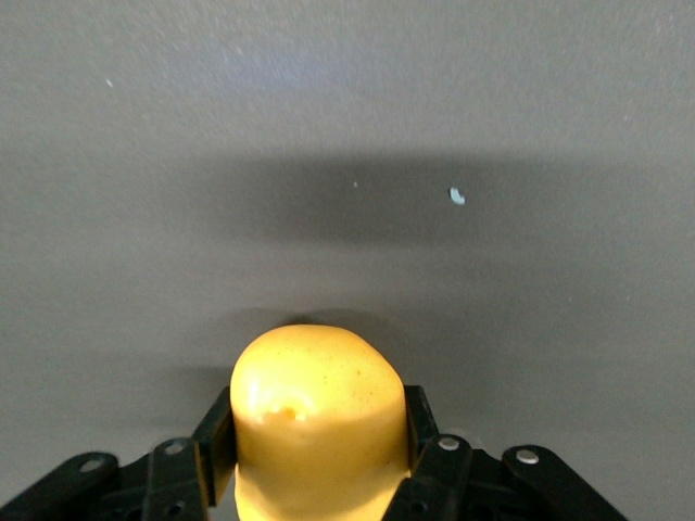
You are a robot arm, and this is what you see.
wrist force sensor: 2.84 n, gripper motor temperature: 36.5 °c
1. Can you estimate how far the potato at x=314, y=413 is from the surface at x=164, y=246? Measure in inches. Return JSON.
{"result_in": 3.1}
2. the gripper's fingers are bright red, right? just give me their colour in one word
black
3. How far off is the potato at x=314, y=413 from whoever took this picture? Measure in inches. Return JSON.
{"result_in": 4.8}
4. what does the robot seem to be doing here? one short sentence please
it seems to be gripping something over a plain surface, maybe to pick it up or move it.
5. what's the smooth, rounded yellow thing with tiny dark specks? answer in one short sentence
it looks like a potato.
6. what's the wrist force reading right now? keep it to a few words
2.84 n
7. The surface at x=248, y=363 vs the surface at x=451, y=427, which is nearer the lens? Return JSON.
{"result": "surface at x=248, y=363"}
8. Checking: how far is the surface at x=248, y=363 from the surface at x=490, y=50? Measure in inches. Return JSON.
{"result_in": 4.9}
